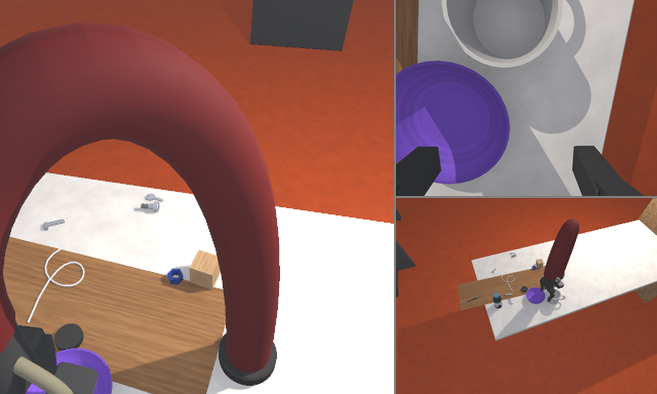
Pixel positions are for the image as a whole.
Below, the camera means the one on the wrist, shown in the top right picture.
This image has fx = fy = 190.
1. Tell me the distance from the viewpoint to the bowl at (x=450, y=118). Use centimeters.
around 21.9 cm
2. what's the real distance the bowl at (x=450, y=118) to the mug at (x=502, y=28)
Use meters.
around 0.114 m
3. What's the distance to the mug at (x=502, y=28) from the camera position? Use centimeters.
around 19.7 cm
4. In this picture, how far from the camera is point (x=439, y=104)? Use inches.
around 8.4 in
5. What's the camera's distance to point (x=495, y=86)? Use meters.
around 0.216 m
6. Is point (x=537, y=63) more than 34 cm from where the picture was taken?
nope
